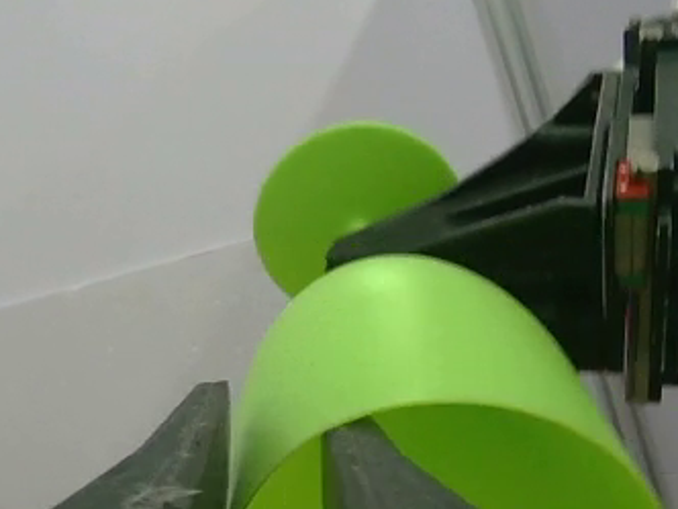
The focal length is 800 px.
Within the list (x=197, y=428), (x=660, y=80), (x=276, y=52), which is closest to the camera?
(x=197, y=428)

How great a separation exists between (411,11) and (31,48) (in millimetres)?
383

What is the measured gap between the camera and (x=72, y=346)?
616 millimetres

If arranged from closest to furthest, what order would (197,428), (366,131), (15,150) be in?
1. (197,428)
2. (366,131)
3. (15,150)

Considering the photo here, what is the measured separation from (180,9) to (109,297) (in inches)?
10.41

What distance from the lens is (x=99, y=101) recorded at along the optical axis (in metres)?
0.661

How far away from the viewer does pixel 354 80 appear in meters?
0.788

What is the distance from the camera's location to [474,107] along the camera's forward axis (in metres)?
0.855

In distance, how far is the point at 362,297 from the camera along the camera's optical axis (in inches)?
6.76

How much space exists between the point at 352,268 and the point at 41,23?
0.555 metres

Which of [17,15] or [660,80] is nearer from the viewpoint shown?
[660,80]

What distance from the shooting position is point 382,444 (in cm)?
11.2

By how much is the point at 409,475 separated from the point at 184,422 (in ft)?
0.124

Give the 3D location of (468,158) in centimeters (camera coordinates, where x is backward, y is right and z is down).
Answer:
(-84.1, 13.2, -9.7)

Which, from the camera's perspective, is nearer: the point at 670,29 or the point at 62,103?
the point at 670,29

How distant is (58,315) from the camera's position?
2.019 feet

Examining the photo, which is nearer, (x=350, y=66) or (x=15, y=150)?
(x=15, y=150)

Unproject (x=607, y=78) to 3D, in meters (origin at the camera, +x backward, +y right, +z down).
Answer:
(-0.270, 0.087, -0.057)

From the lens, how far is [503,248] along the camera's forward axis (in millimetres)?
224

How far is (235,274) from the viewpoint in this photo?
2.279ft

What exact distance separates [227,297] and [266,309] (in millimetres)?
38

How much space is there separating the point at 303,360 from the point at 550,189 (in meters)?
0.113

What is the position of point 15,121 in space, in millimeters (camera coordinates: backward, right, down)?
(-625, -256, -105)
